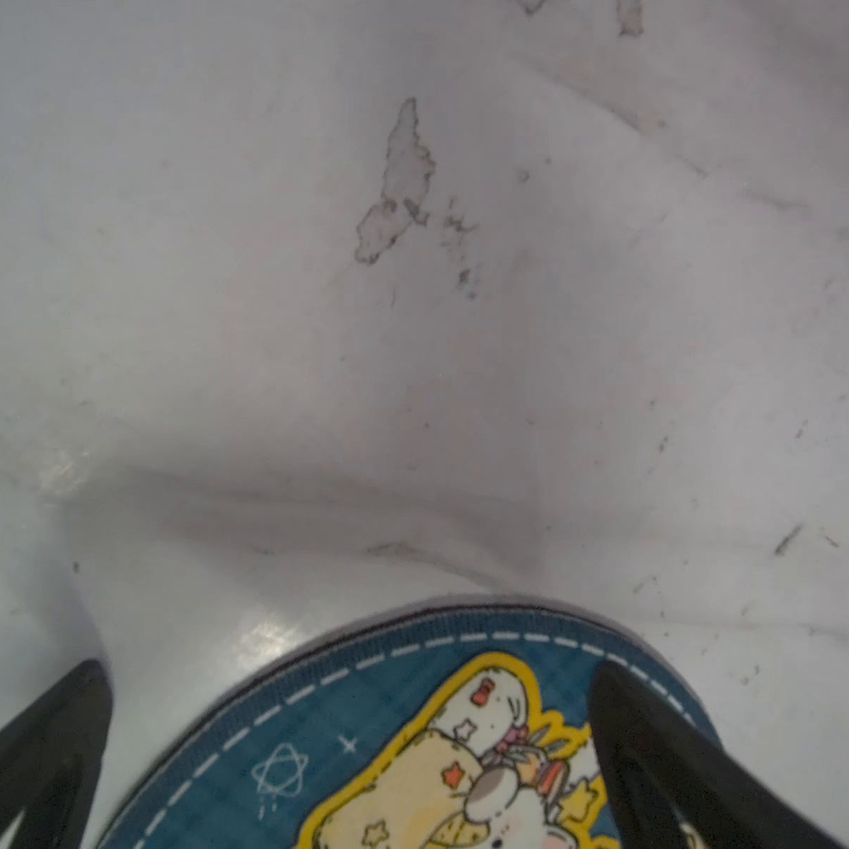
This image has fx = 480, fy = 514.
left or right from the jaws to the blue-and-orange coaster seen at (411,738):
right
